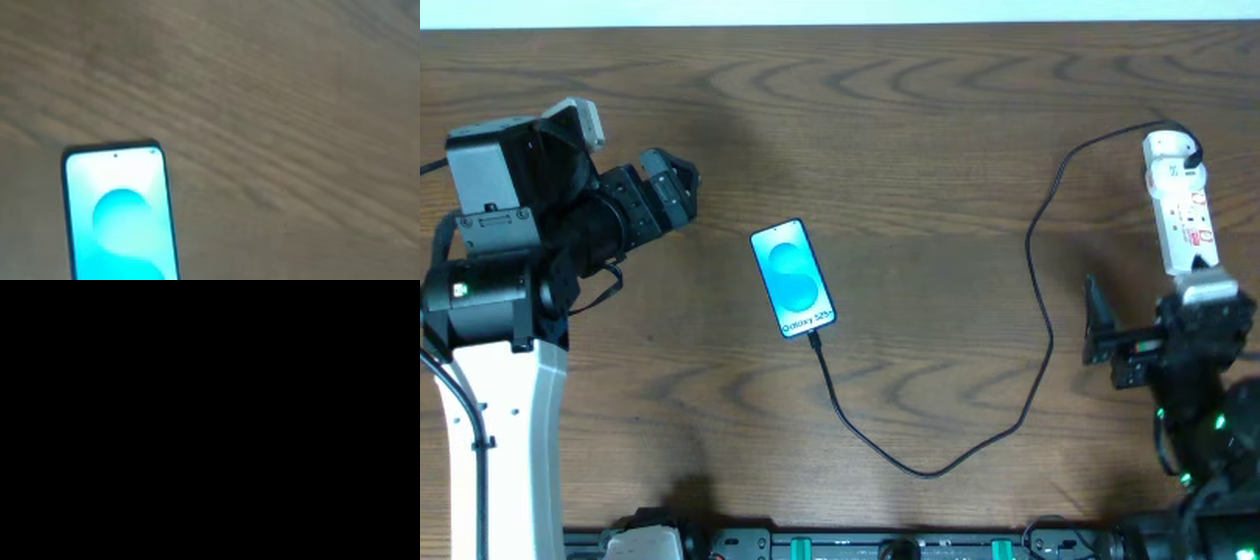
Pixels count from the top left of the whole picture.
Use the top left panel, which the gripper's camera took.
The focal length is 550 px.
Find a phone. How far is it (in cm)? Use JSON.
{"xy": [125, 265], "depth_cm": 37.0}
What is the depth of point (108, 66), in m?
0.402
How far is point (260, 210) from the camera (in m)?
0.439
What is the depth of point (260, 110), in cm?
45.9
